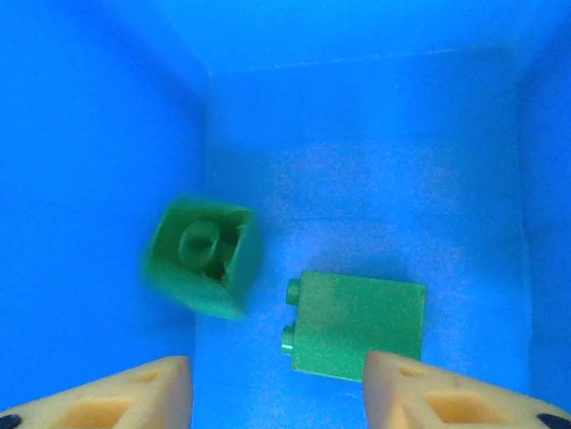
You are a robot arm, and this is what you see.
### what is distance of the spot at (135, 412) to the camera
I'd estimate 6.4 centimetres.

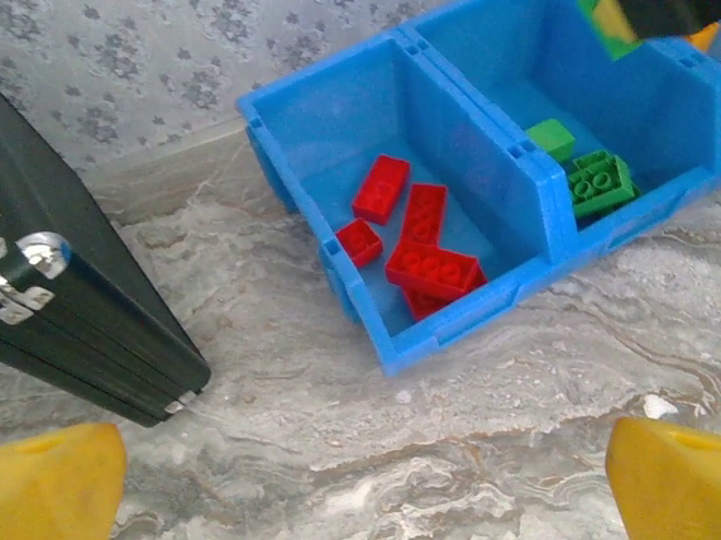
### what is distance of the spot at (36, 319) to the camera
I'd estimate 23.2 centimetres.

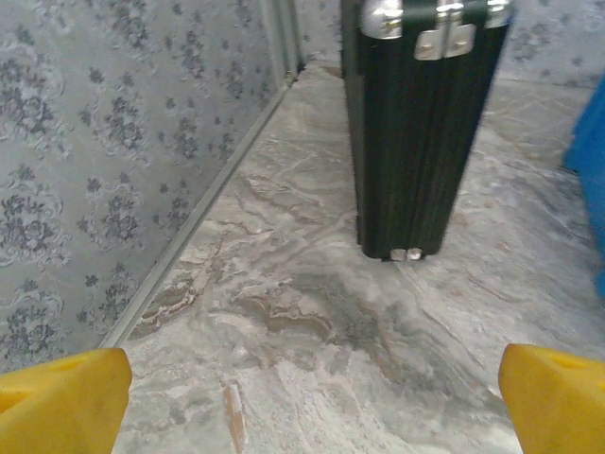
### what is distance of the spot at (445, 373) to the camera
I'd estimate 26.1 centimetres.

